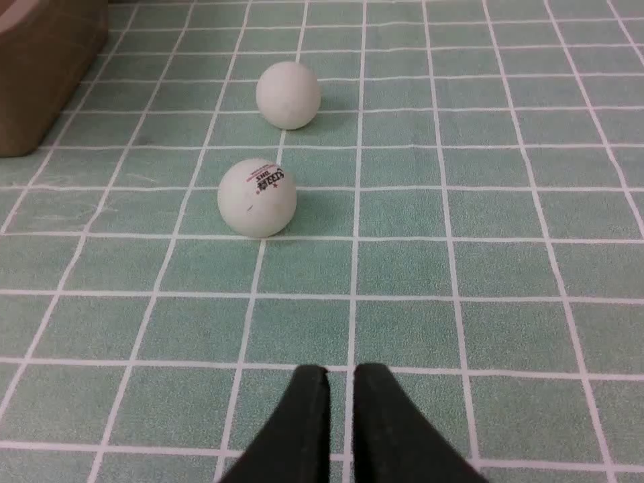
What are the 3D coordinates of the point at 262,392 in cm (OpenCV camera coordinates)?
(-2.5, 6.3, 25.4)

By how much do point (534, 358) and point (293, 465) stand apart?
7.96 inches

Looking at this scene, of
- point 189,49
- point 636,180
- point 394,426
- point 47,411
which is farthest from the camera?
point 189,49

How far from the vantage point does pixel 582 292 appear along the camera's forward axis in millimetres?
282

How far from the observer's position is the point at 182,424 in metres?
0.245

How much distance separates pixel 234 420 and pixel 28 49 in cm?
24.6

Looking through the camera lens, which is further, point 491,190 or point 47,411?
point 491,190

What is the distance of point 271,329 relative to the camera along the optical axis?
27.6 centimetres

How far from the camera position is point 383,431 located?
3.48 inches

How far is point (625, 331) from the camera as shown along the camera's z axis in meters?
0.266

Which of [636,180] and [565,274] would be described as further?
[636,180]

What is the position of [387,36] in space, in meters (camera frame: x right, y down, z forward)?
(0.050, -0.155, 0.466)

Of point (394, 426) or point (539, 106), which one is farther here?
point (539, 106)

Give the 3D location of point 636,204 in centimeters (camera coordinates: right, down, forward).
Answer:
(16.5, -1.9, 32.2)

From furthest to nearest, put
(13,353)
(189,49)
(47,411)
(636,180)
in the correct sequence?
(189,49)
(636,180)
(13,353)
(47,411)

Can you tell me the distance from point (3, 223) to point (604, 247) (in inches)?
12.51

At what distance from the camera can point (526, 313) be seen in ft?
0.902

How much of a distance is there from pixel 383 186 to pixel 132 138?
0.166m

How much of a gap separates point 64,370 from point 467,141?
9.98 inches

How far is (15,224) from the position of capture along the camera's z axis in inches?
13.26

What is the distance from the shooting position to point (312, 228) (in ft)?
1.056

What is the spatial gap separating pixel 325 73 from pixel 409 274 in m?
0.198

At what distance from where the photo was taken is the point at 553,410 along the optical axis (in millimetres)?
241
